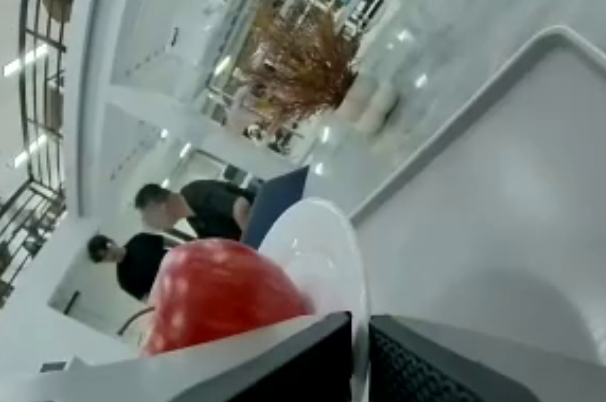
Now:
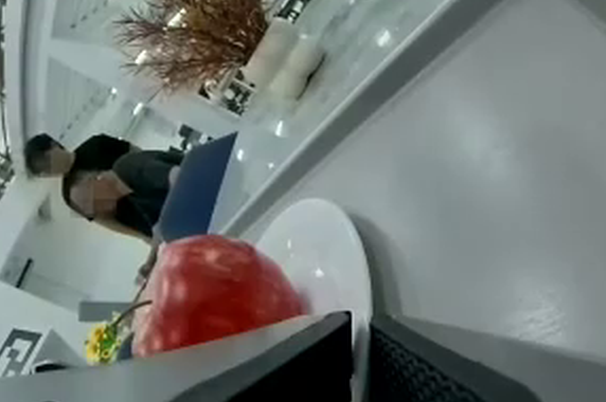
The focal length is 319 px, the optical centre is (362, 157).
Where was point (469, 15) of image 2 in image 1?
[527, 77]
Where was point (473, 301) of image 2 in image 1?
[550, 313]
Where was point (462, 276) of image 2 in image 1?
[539, 294]
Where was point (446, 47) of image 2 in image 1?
[508, 104]
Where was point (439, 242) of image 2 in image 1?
[517, 269]
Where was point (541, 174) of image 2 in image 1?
[598, 209]
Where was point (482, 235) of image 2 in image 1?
[553, 261]
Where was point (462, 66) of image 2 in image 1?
[525, 122]
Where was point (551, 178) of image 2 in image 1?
out of view
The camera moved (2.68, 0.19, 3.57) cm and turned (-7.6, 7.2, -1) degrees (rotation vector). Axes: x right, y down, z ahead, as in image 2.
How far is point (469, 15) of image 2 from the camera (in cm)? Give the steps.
In image 1: (527, 77)
Lens distortion: too large to triangulate
Estimated depth ≈ 17.5 cm
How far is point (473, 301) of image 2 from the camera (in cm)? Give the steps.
In image 1: (550, 313)
Lens distortion: too large to triangulate
Estimated depth ≈ 10.8 cm
